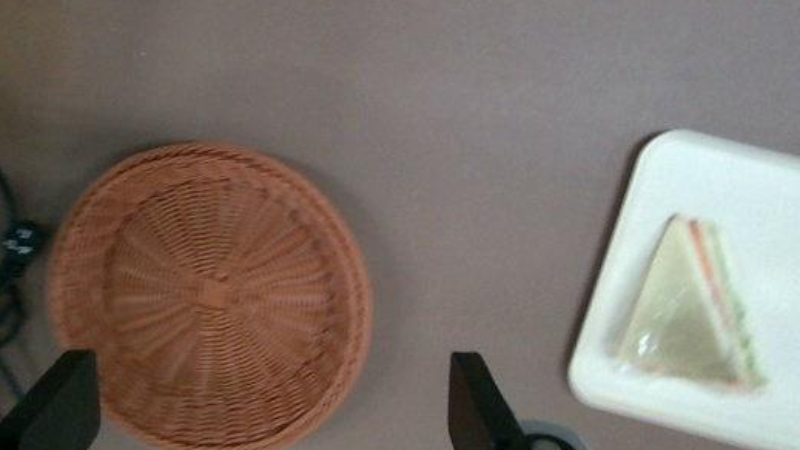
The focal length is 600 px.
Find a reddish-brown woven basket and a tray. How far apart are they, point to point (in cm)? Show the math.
Reddish-brown woven basket: at (207, 273), depth ≈ 56.6 cm
Tray: at (742, 187), depth ≈ 53.0 cm
Gap across the image ≈ 49.1 cm
Depth gap = 56.6 - 53.0 = 3.6 cm
Straight-line distance = sqrt(gap across the image^2 + depth gap^2) = sqrt(49.1^2 + 3.6^2) = 49.2 cm
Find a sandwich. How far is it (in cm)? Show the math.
Pixel: (686, 330)
Edges: (689, 377), (723, 233)
Span in the image = sqrt((723 - 689)^2 + (377 - 233)^2) = 148 px
Actual span ≈ 13.5 cm
Distance from the camera = focal length * actual span / span in the image = 600 * 13.5 / 148 = 54.7 cm
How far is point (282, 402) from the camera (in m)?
0.559
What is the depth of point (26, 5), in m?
0.562
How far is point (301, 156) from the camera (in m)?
0.560
